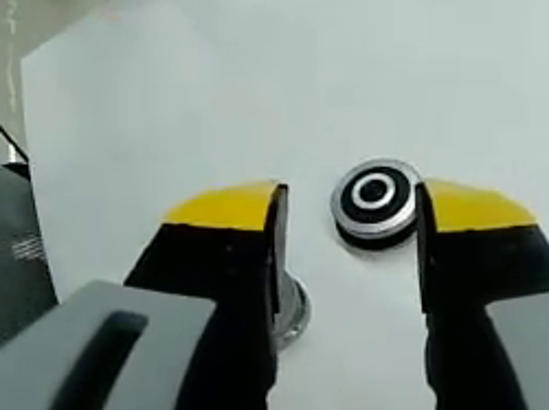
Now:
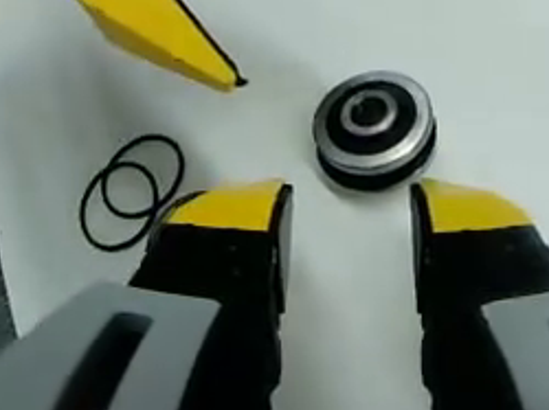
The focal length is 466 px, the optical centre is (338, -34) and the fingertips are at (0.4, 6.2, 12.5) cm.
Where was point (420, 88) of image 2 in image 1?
[413, 171]
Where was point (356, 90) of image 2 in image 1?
[363, 175]
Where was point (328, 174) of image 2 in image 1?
[342, 238]
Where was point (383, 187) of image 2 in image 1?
[389, 247]
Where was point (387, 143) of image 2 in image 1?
[389, 213]
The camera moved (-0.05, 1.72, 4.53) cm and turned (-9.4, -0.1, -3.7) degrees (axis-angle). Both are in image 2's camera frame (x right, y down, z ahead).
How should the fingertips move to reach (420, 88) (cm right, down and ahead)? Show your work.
Same point in image 1: (413, 171)
Lens distortion: too large to triangulate
Depth ≈ 15.4 cm
Right of the camera ≈ 2.8 cm
Down from the camera ≈ 4.2 cm
Offset = (right, down, depth) − fingertips = (2.8, 4.2, 15.4) − (0.4, 6.2, 12.5) = (2.4, -2.0, 2.9) cm
Would the fingertips close on that exact spot? no
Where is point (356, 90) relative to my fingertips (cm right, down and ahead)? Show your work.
Same point in image 1: (363, 175)
Lens distortion: too large to triangulate
Depth ≈ 16.1 cm
Right of the camera = (x − centre x) × depth ÷ focal length = (356 − 338) × 16.1 ÷ 466 = 0.6 cm
Down from the camera = (y − centre y) × depth ÷ focal length = (90 − (-34)) × 16.1 ÷ 466 = 4.3 cm
Offset = (right, down, depth) − fingertips = (0.6, 4.3, 16.1) − (0.4, 6.2, 12.5) = (0.2, -1.9, 3.6) cm
Would the fingertips close on that exact spot? no
